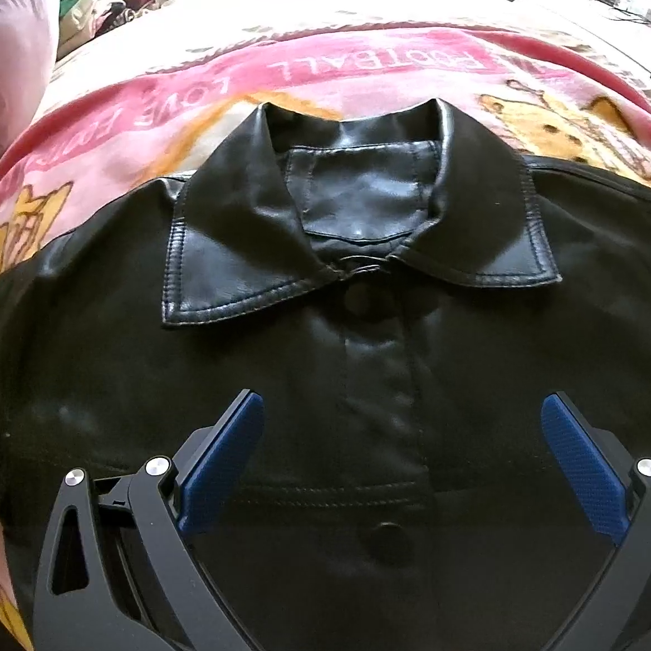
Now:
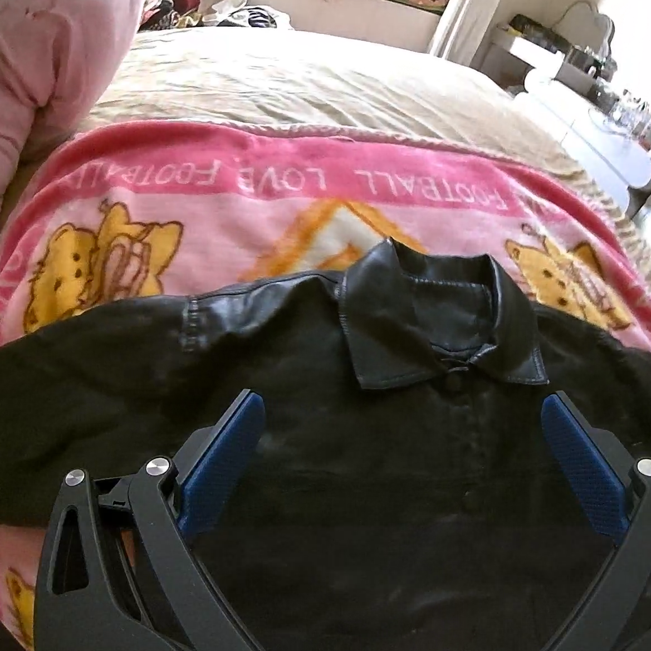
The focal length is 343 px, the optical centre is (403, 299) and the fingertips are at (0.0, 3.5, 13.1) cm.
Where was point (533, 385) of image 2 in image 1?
[529, 287]
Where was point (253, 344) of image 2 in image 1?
[69, 286]
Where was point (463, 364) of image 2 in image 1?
[375, 261]
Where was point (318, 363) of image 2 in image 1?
[145, 295]
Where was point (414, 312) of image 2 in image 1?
[287, 189]
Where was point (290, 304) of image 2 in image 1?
[118, 222]
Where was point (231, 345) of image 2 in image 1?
[41, 292]
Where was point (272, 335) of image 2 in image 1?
[98, 269]
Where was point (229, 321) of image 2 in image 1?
[49, 263]
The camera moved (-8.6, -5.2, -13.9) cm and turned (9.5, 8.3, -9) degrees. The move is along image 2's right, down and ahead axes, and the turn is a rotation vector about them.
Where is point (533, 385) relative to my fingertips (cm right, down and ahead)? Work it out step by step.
In image 1: (529, 287)
Lens distortion: too large to triangulate
Depth by eye ≈ 30.2 cm
Right of the camera ≈ 12.4 cm
Down from the camera ≈ 8.1 cm
Offset = (right, down, depth) − fingertips = (12.4, 8.1, 30.2) − (0.0, 3.5, 13.1) = (12.4, 4.6, 17.1) cm
If I closed now, would that point be between the fingertips? no
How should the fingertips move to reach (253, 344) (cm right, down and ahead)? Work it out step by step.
In image 1: (69, 286)
Lens distortion: too large to triangulate
Depth by eye ≈ 23.1 cm
Right of the camera ≈ -10.9 cm
Down from the camera ≈ 3.3 cm
Offset = (right, down, depth) − fingertips = (-10.9, 3.3, 23.1) − (0.0, 3.5, 13.1) = (-10.9, -0.2, 10.0) cm
If I closed now, would that point be between the fingertips? no
